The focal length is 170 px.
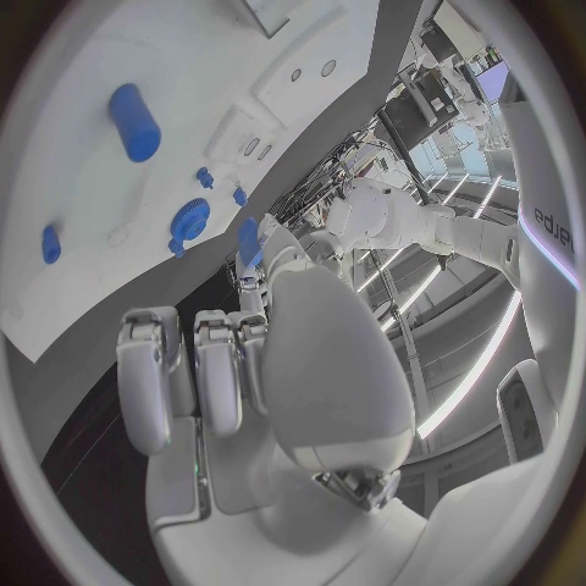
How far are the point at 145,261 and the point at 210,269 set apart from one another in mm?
394

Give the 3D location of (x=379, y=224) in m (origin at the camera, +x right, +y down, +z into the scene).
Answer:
(0.152, -0.092, 0.239)

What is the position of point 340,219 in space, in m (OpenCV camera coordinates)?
(0.080, -0.090, 0.233)

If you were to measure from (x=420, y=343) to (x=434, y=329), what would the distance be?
0.364 meters

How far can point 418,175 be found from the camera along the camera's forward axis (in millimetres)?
396

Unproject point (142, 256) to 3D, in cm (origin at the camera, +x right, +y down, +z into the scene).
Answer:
(-18.9, -3.8, 16.2)

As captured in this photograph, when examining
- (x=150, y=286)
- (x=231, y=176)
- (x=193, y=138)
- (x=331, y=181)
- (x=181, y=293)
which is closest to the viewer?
(x=193, y=138)

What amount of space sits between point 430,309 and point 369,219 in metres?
3.884

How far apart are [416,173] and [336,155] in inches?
11.83

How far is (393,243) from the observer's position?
286 millimetres

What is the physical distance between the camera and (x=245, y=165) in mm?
196

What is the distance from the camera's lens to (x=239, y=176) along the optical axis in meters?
0.223

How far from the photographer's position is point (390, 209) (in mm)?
264

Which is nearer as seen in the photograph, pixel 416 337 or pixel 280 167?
pixel 280 167

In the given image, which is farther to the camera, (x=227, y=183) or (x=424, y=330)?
(x=424, y=330)

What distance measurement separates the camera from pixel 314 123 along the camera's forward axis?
241 mm

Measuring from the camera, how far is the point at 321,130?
284mm

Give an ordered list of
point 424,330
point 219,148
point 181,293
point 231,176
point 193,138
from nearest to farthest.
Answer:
point 193,138
point 219,148
point 231,176
point 181,293
point 424,330

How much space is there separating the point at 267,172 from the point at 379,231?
0.757 feet

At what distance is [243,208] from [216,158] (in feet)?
0.738

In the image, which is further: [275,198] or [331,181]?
[331,181]

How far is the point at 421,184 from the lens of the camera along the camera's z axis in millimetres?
393

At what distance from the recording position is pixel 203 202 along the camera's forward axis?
0.619 ft
